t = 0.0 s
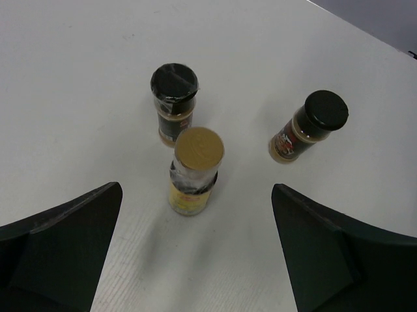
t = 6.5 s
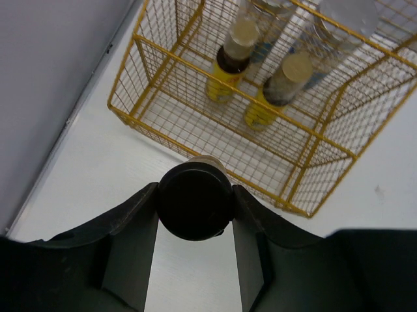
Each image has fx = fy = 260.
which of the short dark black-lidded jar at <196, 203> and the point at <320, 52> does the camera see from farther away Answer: the point at <320, 52>
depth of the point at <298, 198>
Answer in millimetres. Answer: 394 mm
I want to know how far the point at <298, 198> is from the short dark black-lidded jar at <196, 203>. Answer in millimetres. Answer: 303 mm
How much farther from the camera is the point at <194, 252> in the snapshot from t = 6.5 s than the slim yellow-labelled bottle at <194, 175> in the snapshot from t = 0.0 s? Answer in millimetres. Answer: 221 mm
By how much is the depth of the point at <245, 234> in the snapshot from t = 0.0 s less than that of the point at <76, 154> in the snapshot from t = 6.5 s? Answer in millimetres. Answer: 103 mm
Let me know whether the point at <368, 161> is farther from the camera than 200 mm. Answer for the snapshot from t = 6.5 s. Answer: yes
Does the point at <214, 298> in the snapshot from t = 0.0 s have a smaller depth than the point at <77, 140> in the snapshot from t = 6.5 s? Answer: yes
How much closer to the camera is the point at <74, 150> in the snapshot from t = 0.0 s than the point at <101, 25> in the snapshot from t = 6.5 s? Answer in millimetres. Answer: 113 mm
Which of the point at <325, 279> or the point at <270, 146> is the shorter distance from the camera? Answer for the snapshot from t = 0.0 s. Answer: the point at <325, 279>
